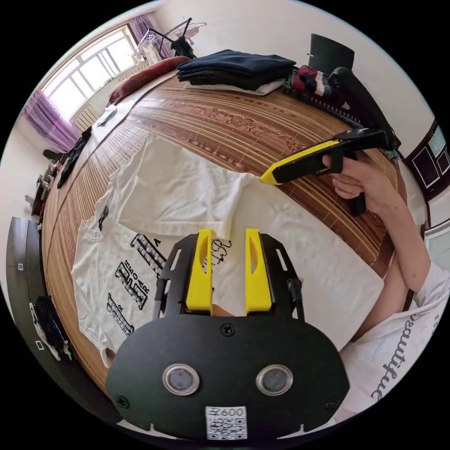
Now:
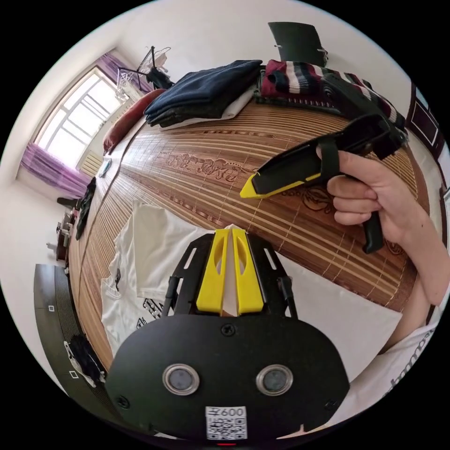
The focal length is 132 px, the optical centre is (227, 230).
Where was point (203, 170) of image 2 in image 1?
[232, 123]
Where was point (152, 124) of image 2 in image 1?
[181, 80]
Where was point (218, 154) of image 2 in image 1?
[247, 114]
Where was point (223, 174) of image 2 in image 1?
[251, 129]
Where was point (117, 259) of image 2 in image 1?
[108, 195]
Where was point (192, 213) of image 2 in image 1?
[212, 155]
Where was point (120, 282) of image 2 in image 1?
[106, 219]
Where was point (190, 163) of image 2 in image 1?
[218, 115]
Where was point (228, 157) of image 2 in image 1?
[256, 118]
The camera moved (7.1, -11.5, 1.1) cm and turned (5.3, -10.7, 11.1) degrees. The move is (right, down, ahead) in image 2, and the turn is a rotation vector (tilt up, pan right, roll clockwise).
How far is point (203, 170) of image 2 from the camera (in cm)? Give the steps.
Same point in image 1: (232, 123)
Lens distortion: too large to triangulate
Depth by eye ≈ 29.3 cm
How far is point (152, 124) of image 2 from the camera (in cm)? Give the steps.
Same point in image 1: (181, 80)
Lens distortion: too large to triangulate
Depth by eye ≈ 38.6 cm
